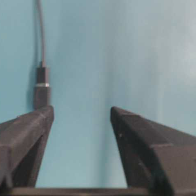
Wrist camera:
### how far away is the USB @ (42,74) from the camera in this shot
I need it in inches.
Roughly 11.5 inches.

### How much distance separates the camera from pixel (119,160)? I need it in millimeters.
Roughly 303 millimeters.

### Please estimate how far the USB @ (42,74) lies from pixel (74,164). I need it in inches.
Roughly 4.2 inches.

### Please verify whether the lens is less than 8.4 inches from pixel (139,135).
Yes.

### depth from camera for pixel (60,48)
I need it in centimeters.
Roughly 29.9 centimeters.

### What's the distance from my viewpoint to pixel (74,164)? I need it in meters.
Roughly 0.285 meters.

